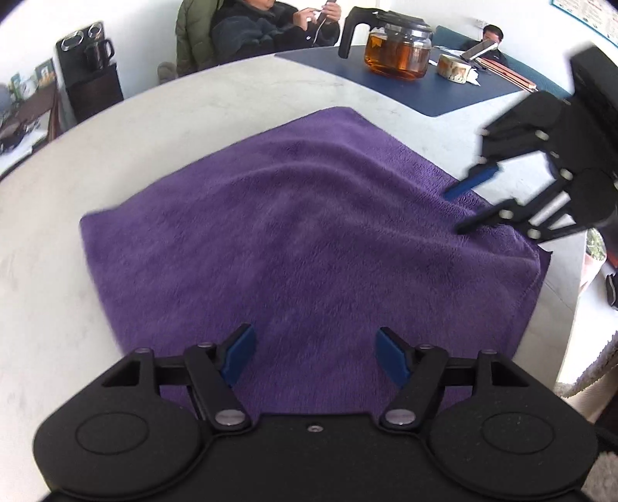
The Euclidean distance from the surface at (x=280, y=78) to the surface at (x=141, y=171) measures 300 mm.
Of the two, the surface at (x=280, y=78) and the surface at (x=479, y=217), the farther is the surface at (x=280, y=78).
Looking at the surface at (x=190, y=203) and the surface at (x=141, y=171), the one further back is the surface at (x=141, y=171).
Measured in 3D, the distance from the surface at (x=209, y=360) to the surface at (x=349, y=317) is 105 mm.
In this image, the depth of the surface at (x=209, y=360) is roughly 87 mm.
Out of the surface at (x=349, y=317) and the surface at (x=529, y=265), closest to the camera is the surface at (x=349, y=317).
